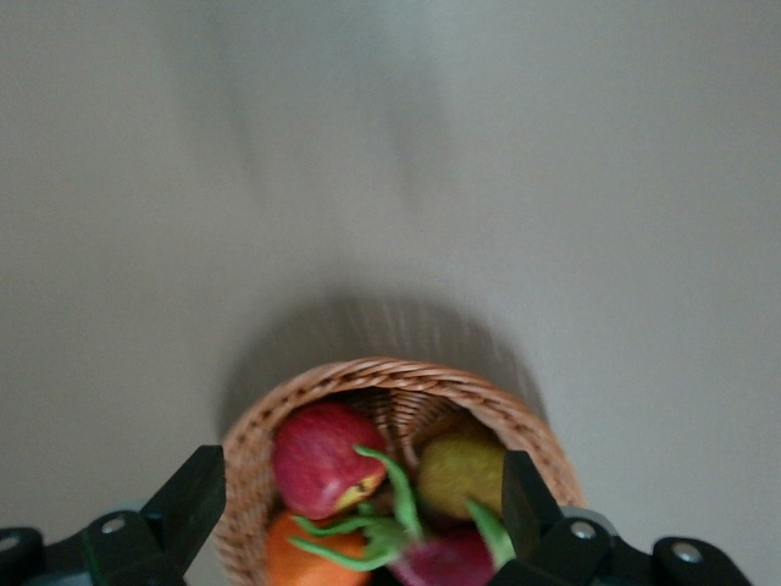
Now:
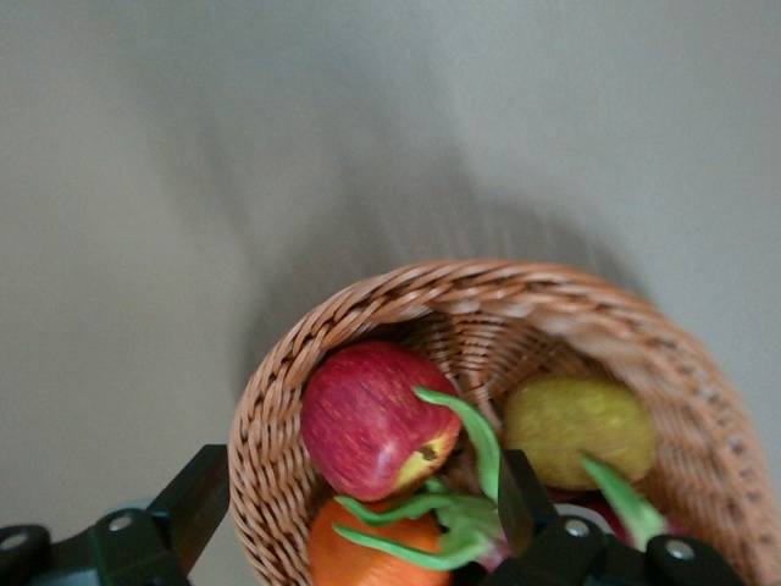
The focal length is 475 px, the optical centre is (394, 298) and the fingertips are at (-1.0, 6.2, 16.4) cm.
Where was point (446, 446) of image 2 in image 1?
[374, 482]
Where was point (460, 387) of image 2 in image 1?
[391, 435]
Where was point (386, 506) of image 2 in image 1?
[326, 523]
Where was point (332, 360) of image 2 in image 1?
[299, 416]
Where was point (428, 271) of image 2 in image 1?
[374, 365]
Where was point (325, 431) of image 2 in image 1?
[288, 469]
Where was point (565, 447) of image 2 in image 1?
[457, 490]
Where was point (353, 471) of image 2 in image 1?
[305, 499]
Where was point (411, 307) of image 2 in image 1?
[359, 385]
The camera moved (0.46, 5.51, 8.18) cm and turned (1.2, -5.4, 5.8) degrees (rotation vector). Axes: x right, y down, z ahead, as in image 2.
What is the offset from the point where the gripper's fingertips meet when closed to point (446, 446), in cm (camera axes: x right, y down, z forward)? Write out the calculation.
Match in image 1: (374, 482)
Lens distortion: small
Without the rotation = (374, 482) rotated by (-1.2, 5.4, -5.8) degrees = (438, 493)
Shift in y = 493 − 446 = 47 px
Pixels from centre = 493 − 298 = 195 px
Depth = (focal length × move down − pixels from centre × move ahead) ÷ shift = (475 × 5.51 − 195 × 8.18) ÷ 47 = (2617.25 − 1595.1) ÷ 47 = 1022.15 ÷ 47 = 21.7 cm
Right of the camera = (x − centre x) × depth ÷ focal length = (446 − 394) × 21.7 ÷ 475 = 2.4 cm
Down from the camera = (y − centre y) × depth ÷ focal length = (446 − 298) × 21.7 ÷ 475 = 6.8 cm
From the fingertips = (right, down, depth) − fingertips = (2.4, 6.8, 21.7) − (-1.0, 6.2, 16.4) = (3.4, 0.6, 5.3) cm
If I closed now, would that point be between the fingertips? no
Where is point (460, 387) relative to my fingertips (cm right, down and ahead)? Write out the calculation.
Match in image 1: (391, 435)
Lens distortion: small
Without the rotation = (391, 435) rotated by (-1.2, 5.4, -5.8) degrees = (450, 444)
Shift in y = 444 − 387 = 57 px
Pixels from centre = 444 − 298 = 146 px
Depth = (focal length × move down − pixels from centre × move ahead) ÷ shift = (475 × 5.51 − 146 × 8.18) ÷ 57 = (2617.25 − 1194.28) ÷ 57 = 1422.97 ÷ 57 = 25.0 cm
Right of the camera = (x − centre x) × depth ÷ focal length = (460 − 394) × 25.0 ÷ 475 = 3.5 cm
Down from the camera = (y − centre y) × depth ÷ focal length = (387 − 298) × 25.0 ÷ 475 = 4.7 cm
From the fingertips = (right, down, depth) − fingertips = (3.5, 4.7, 25.0) − (-1.0, 6.2, 16.4) = (4.5, -1.5, 8.6) cm
If I closed now, would that point be between the fingertips? no
